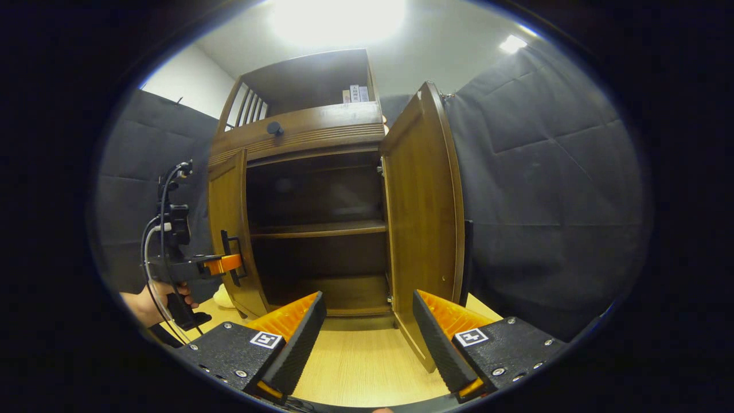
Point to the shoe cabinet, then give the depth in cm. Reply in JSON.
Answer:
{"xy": [303, 129], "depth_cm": 42.8}

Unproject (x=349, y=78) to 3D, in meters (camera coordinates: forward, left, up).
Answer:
(0.676, 0.092, 0.735)

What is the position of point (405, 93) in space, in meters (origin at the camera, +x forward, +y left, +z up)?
(1.267, -0.323, 1.146)

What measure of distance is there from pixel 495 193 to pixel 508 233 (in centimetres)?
23.3

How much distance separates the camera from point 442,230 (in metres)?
0.18

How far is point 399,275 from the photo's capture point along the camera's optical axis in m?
0.38

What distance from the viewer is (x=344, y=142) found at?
435 millimetres

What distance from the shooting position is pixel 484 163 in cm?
81.4

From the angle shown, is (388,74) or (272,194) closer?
(272,194)

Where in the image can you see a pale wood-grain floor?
(355, 367)

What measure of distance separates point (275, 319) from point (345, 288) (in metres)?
0.59

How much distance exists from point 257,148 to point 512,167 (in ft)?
3.29

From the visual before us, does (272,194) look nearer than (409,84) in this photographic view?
Yes

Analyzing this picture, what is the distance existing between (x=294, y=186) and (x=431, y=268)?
71.7 cm

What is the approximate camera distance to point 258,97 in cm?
67.3

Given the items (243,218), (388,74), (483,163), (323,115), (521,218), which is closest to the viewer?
(243,218)

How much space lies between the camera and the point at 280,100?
0.77m

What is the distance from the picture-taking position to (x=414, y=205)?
26.6 centimetres

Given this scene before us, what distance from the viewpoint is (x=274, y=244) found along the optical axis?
76.4cm
